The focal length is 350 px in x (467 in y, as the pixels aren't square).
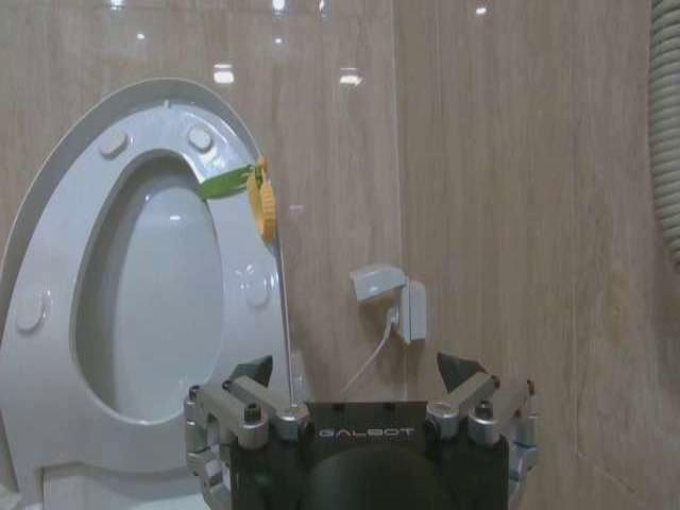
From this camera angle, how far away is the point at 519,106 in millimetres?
393

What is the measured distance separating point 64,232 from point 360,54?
2.121ft

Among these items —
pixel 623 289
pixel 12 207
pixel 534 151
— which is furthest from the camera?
pixel 12 207

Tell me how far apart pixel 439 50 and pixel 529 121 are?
0.28 metres

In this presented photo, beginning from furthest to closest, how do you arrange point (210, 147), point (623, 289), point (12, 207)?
point (12, 207) → point (210, 147) → point (623, 289)

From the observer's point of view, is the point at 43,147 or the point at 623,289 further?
the point at 43,147

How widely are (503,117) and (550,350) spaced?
214 mm

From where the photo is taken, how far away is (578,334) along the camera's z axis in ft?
1.05

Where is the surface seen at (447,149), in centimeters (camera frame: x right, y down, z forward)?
(17.5, -13.8, 58.1)

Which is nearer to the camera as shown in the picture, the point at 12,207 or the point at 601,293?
the point at 601,293

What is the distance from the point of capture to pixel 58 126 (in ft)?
2.38

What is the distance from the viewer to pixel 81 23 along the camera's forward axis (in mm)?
736

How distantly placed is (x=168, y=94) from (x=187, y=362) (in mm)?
335

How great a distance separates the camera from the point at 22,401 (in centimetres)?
39.4

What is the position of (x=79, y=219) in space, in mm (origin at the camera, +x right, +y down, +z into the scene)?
(-375, -41, 480)

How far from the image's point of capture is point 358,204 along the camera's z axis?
0.80 metres

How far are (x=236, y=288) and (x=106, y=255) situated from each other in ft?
0.70

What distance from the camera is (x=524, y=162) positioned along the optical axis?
38.8cm

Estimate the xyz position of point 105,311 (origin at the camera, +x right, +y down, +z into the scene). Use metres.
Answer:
(-0.348, 0.059, 0.495)

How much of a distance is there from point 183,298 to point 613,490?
54.2 cm

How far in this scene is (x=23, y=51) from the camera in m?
0.72

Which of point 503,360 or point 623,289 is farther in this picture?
point 503,360

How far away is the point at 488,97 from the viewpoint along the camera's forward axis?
45.6 cm
